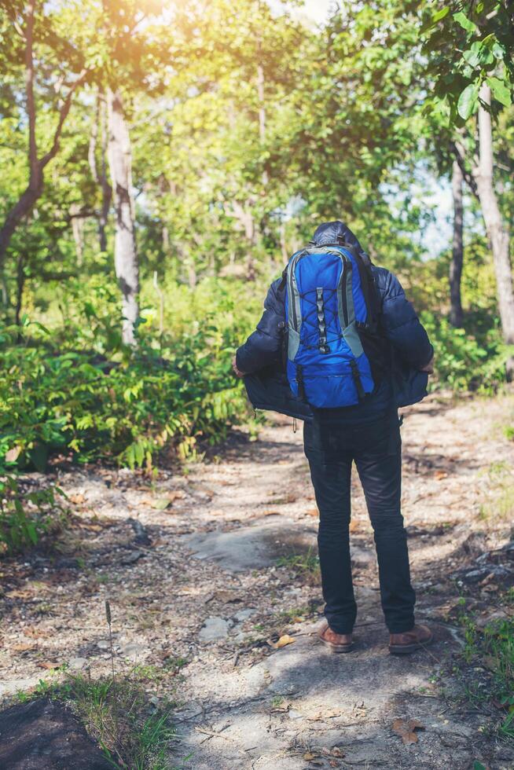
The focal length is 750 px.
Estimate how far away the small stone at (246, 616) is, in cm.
425.0
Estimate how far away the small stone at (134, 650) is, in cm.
378.5
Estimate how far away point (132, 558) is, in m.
5.09
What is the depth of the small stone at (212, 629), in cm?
407.4
